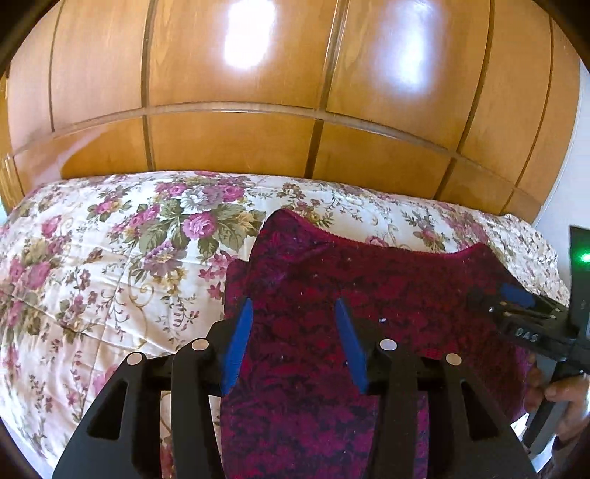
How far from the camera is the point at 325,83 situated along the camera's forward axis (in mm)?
368

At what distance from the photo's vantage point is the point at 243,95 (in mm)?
377

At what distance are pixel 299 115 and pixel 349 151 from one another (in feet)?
0.461

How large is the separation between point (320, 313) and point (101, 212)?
0.405 meters

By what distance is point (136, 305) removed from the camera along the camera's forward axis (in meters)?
0.207

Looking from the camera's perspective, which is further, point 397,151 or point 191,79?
point 397,151

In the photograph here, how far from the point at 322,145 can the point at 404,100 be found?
225 mm

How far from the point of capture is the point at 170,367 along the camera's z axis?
6.6 cm

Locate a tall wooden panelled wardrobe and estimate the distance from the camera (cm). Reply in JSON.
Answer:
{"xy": [295, 111], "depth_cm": 40.8}

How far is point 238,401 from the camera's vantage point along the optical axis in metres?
0.103

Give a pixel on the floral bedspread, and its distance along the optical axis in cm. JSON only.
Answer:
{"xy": [111, 258], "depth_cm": 24.1}

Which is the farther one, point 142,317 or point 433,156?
point 433,156

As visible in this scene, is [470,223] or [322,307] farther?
[470,223]

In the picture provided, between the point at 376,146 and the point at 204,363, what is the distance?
52.6 centimetres

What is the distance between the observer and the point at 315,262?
0.686ft

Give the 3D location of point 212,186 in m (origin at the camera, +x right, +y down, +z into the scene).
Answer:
(-0.147, -0.105, 0.384)

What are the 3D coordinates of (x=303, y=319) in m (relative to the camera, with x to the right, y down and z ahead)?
(0.007, 0.056, 0.160)

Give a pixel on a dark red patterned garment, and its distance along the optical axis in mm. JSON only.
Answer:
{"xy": [369, 280], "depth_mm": 197}

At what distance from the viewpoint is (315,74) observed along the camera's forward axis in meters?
0.354

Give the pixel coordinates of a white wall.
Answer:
[579, 184]

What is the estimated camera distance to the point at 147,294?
0.725 ft
